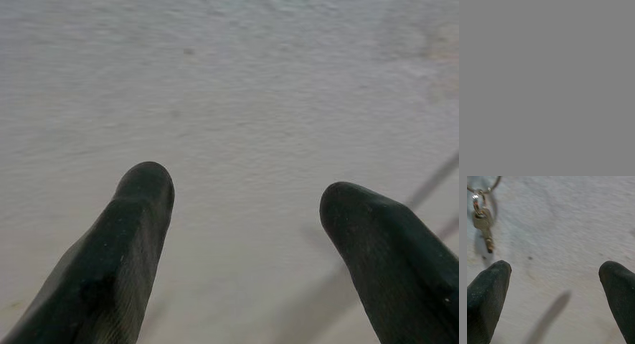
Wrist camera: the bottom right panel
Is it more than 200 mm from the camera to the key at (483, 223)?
Nope
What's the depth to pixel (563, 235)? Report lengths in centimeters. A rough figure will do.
About 11 cm
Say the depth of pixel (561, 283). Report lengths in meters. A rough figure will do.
About 0.15 m
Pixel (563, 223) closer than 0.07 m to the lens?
Nope
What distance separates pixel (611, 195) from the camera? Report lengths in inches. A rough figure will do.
About 4 in
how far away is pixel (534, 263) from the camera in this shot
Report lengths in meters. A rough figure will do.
About 0.14 m
